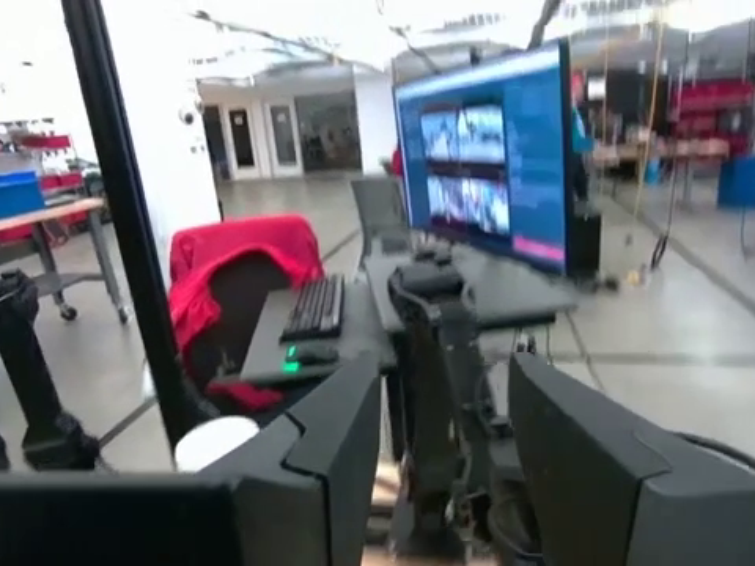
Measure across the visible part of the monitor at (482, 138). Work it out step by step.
Physical span ≈ 40.3 cm
Endpoints: (482, 63), (482, 249)
Span in the image = 249 - 63 = 186 px
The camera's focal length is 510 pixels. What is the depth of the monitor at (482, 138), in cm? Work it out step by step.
Distance from the camera = focal length * physical span / span in the image = 510 * 40.3 / 186 = 110.5 cm
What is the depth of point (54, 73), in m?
4.684
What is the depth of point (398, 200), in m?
2.703
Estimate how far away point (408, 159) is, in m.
1.461
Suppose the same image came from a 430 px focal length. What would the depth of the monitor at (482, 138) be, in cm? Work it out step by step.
Distance from the camera = focal length * physical span / span in the image = 430 * 40.3 / 186 = 93.2 cm
